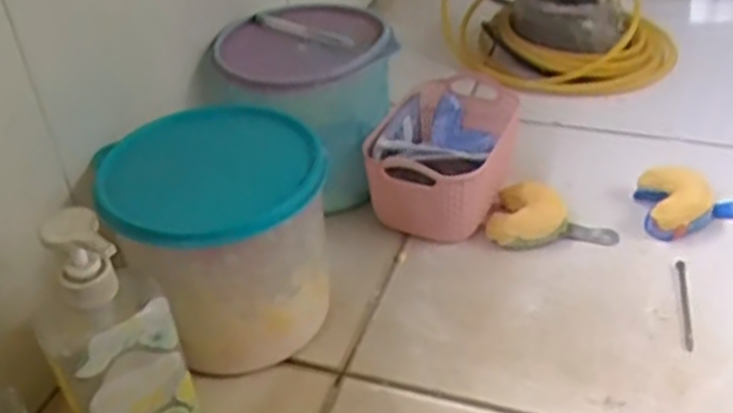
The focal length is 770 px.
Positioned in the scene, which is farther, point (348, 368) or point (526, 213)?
point (526, 213)

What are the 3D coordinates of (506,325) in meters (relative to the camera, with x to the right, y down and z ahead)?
(0.114, 0.097, 0.629)

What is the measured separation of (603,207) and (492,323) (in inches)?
7.37

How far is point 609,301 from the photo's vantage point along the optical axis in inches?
25.27

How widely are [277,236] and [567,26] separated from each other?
0.53 meters

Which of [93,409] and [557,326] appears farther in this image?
[557,326]

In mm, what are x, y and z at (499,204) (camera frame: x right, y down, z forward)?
(129, -1, 748)

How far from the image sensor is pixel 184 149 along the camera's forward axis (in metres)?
0.59

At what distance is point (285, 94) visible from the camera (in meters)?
0.67

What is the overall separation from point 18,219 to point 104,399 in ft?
0.44

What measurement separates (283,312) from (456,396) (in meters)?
0.14

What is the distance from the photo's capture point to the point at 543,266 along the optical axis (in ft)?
2.23

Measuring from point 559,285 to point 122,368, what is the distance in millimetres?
361

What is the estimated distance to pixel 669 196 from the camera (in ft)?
2.31

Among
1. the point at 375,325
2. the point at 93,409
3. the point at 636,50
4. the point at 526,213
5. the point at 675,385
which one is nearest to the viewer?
the point at 93,409

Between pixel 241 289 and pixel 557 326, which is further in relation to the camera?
pixel 557 326

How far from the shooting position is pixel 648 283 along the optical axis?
0.66 meters

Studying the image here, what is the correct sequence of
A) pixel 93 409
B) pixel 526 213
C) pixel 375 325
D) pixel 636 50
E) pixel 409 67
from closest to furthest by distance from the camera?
pixel 93 409, pixel 375 325, pixel 526 213, pixel 636 50, pixel 409 67

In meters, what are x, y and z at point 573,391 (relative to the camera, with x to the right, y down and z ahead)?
(0.153, 0.137, 0.572)

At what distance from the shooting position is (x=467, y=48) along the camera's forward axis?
990 millimetres

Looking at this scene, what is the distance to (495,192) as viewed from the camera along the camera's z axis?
2.525 ft

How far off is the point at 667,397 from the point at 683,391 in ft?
0.05

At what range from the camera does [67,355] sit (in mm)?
473
